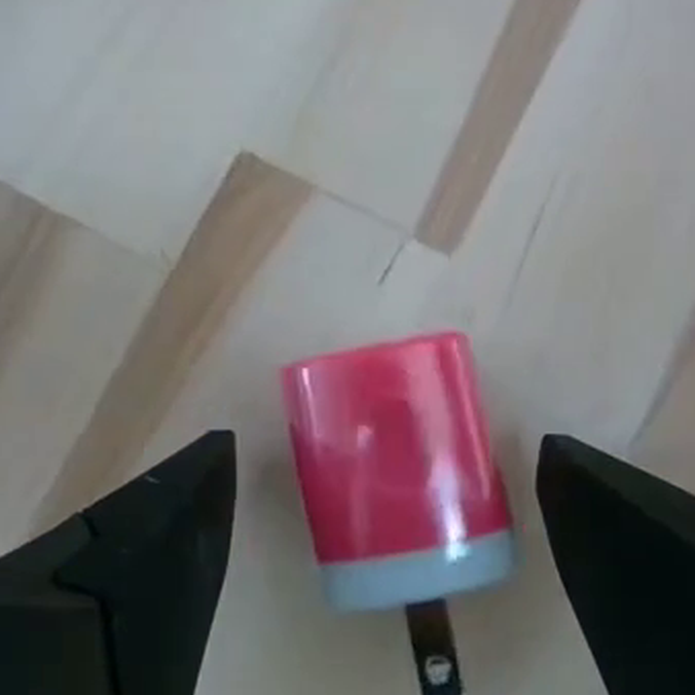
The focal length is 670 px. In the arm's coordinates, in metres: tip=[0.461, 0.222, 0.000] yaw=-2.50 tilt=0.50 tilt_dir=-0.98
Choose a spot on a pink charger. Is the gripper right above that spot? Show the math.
Pink charger: at (410, 519)
Spot straight below the gripper: (391, 459)
Offset right in the image ≈ 0.001 m
Offset up in the image ≈ -0.008 m
Image right, in the arm's axes = (cos(yaw), sin(yaw)) = (cos(-2.50), sin(-2.50)) = (-0.801, -0.598)
Image up, in the arm's axes = (-sin(yaw), cos(yaw)) = (0.598, -0.801)
Move = offset right × image right + offset up × image up = 0.001 × (-0.801, -0.598) + (-0.008) × (0.598, -0.801) = (-0.006, 0.006) m
New position = tip + move = (0.461, 0.222) + (-0.006, 0.006) = (0.455, 0.228) m
Distance to move = √((-0.006)² + 0.006²) = 0.008 m
Lined up (within 0.02 m)? 0.008 < 0.02, so yes
